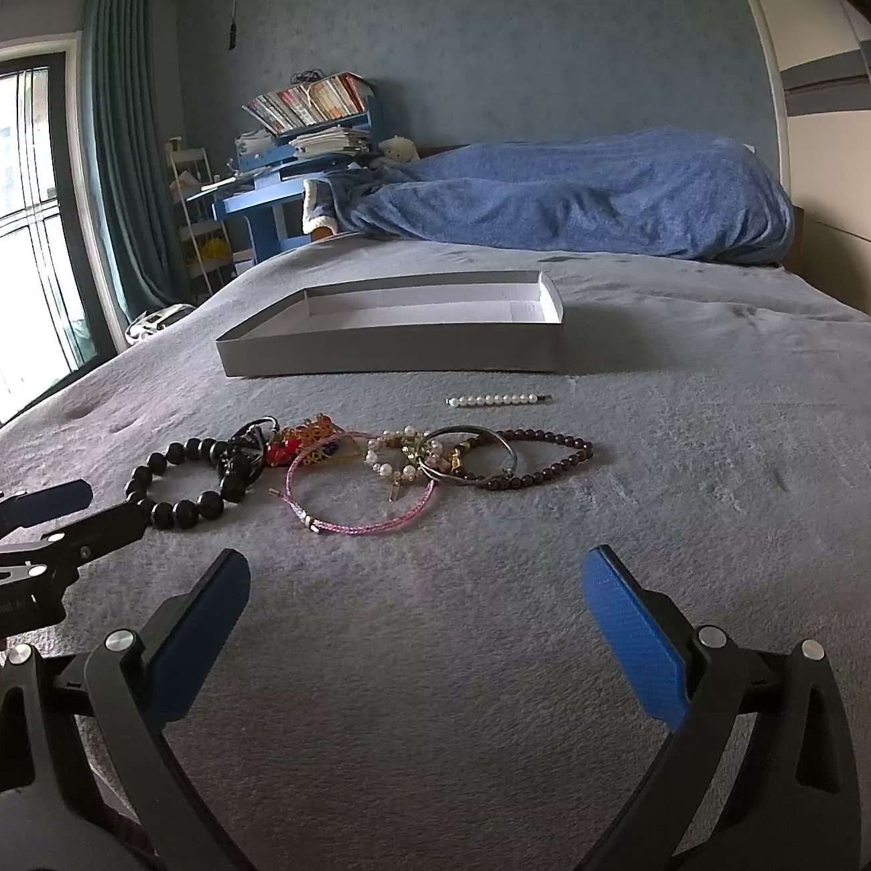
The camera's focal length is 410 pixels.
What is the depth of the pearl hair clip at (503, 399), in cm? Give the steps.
Physical size ≈ 6.9 cm
Endpoints: (445, 402), (552, 397)
Apparent size = √((552 - 445)² + (402 - 397)²) = 107 px
Distance = focal length · physical size / apparent size = 410 · 6.9 / 107 = 26.4 cm
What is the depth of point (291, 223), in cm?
194.7
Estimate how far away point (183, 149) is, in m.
1.650
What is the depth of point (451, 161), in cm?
115.9
